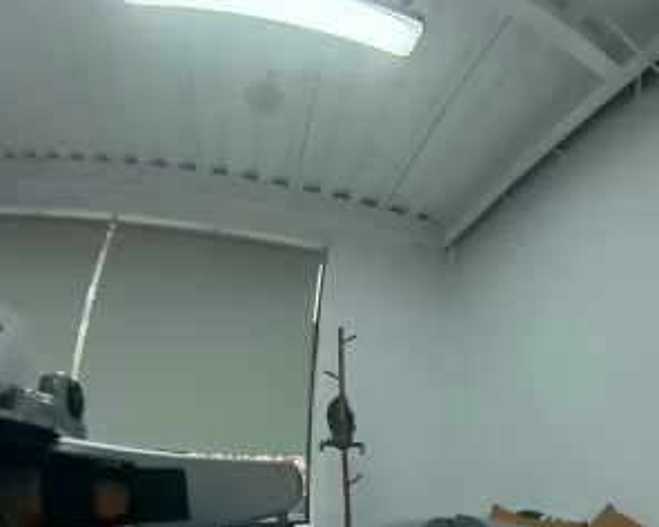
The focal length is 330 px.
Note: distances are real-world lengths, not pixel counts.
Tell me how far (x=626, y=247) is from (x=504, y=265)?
3.047 feet

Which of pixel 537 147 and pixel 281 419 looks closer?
pixel 537 147

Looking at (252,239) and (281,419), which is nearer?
(281,419)

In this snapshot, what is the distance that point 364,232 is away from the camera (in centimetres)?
284.2

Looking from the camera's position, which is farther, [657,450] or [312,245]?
[312,245]

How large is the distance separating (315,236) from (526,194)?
5.247 ft

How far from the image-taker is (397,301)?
2.602 metres

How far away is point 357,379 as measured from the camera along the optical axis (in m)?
2.299

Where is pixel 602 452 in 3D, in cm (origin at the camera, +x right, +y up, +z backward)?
(107.1, -73.9, -90.9)

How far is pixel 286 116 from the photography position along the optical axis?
212.4cm

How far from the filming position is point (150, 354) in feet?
7.709

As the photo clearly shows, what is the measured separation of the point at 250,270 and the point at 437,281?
4.847ft

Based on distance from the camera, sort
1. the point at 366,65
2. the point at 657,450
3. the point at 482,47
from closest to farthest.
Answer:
the point at 657,450, the point at 482,47, the point at 366,65

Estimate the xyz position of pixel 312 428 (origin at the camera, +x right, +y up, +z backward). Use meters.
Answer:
(-0.166, -1.108, -2.206)

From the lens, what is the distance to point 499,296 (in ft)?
6.443

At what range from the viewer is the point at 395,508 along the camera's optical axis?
73.58 inches

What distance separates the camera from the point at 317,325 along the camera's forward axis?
2526mm

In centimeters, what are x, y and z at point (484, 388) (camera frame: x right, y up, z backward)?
(95.1, -77.2, -186.8)

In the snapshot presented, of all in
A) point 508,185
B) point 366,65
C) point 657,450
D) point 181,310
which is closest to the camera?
point 657,450

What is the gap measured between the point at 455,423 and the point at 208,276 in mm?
2120

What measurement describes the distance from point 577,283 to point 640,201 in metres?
0.490

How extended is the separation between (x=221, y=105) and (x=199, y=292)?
4.115 ft

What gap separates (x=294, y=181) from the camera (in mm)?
2667
